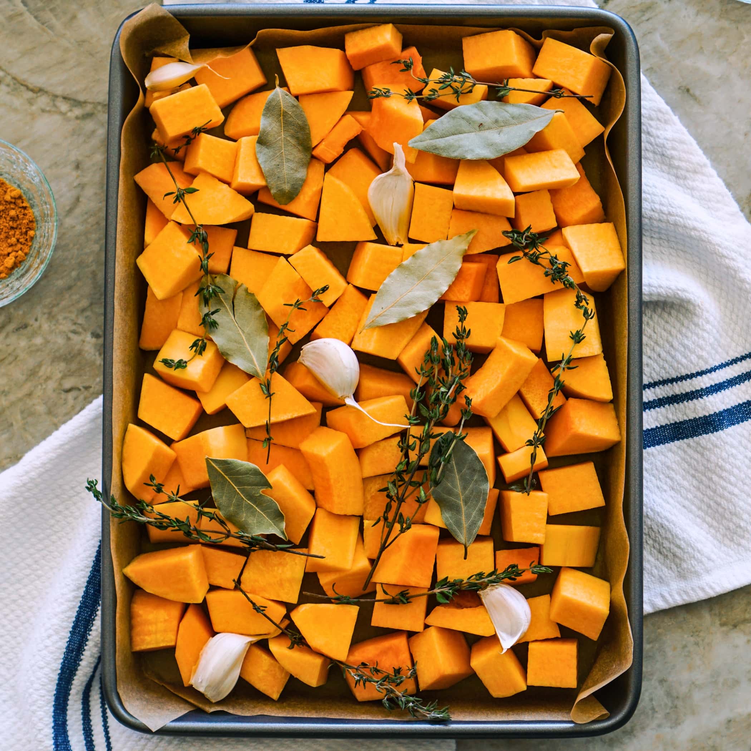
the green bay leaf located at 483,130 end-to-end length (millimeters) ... 65
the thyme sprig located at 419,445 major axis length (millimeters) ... 130
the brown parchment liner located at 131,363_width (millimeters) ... 239
